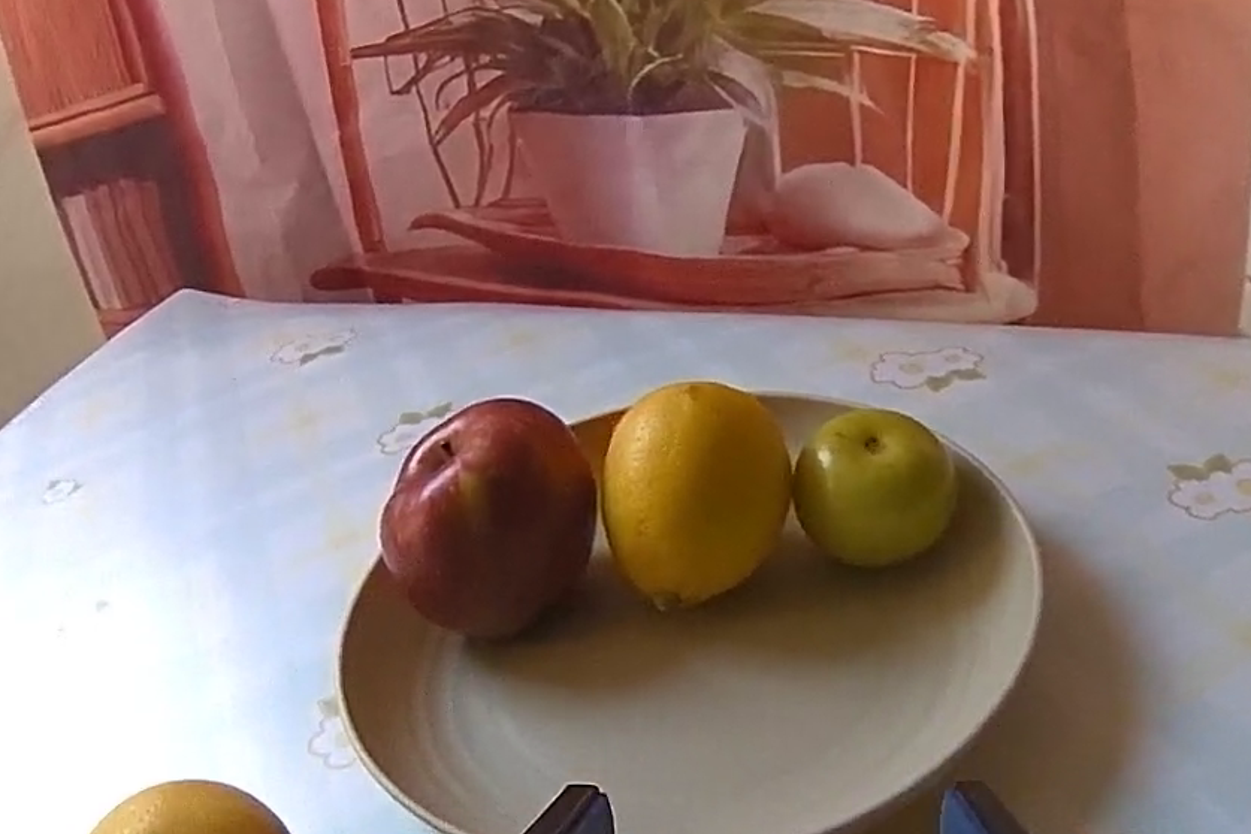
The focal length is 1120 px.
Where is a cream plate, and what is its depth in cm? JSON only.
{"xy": [680, 742], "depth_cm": 29.2}
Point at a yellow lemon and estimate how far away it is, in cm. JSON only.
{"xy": [698, 490], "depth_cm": 30.5}
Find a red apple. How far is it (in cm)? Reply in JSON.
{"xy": [489, 517], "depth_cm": 29.9}
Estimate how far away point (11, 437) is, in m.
0.505
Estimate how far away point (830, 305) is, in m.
0.601
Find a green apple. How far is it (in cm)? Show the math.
Position in the image: (875, 487)
Edge pixels: (793, 479), (958, 499)
Span in pixels = sqrt((958 - 793)^2 + (499 - 479)^2) = 166 px
Actual span: about 4.8 cm
Distance from the camera = focal length * actual span / span in pixels = 1120 * 4.8 / 166 = 32.4 cm
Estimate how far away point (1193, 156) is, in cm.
50.3
